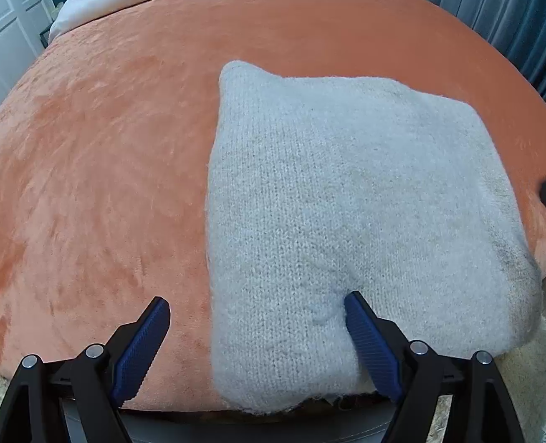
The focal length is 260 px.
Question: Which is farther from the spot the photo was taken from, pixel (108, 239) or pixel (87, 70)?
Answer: Pixel (87, 70) is more distant.

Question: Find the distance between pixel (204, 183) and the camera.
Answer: Roughly 21.2 centimetres.

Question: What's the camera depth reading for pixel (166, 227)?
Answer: Close to 19.3 centimetres.

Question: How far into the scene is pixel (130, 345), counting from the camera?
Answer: 7.2 centimetres.

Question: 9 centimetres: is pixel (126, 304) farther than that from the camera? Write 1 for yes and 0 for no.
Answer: 1

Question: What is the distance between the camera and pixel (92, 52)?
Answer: 37.8 centimetres or so.

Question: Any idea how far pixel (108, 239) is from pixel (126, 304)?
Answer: Just about 6.1 centimetres.

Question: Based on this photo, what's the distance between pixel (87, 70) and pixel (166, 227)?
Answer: Roughly 43.0 centimetres.

